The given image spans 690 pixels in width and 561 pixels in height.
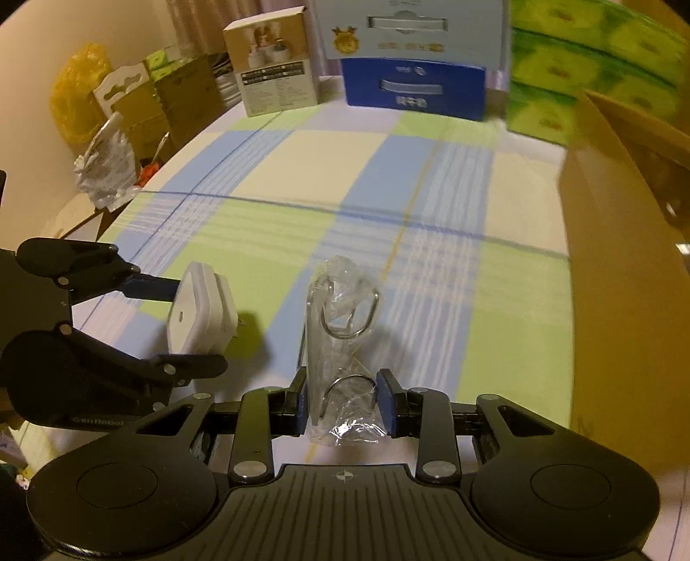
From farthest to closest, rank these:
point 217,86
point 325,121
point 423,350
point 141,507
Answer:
1. point 217,86
2. point 325,121
3. point 423,350
4. point 141,507

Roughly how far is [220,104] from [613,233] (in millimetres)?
1494

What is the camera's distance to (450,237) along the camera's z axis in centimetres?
27.4

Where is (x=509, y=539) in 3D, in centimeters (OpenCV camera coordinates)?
(2.7, 3.8, 3.6)

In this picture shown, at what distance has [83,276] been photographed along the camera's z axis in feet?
0.50

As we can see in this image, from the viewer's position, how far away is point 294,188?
347mm

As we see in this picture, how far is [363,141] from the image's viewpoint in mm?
392

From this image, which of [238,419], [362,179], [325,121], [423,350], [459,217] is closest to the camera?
[238,419]

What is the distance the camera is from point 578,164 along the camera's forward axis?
0.734ft

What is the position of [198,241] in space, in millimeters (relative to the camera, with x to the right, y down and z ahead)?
(-153, -61, 319)

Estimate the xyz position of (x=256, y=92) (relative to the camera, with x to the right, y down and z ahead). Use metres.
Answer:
(-0.148, -0.354, 0.463)

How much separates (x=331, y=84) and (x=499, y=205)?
0.46 m

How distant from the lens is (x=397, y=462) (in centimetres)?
16.8

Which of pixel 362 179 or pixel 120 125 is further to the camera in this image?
pixel 120 125

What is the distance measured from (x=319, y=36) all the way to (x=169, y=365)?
495mm

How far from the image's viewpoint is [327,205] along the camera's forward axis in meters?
0.32

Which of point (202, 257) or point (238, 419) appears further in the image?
point (202, 257)

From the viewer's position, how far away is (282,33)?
0.37 metres

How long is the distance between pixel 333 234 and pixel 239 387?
0.16 meters

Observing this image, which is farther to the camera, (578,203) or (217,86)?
(217,86)

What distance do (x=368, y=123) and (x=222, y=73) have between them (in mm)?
1156

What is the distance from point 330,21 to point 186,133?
2.968 ft

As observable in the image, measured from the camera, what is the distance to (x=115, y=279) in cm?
18.5
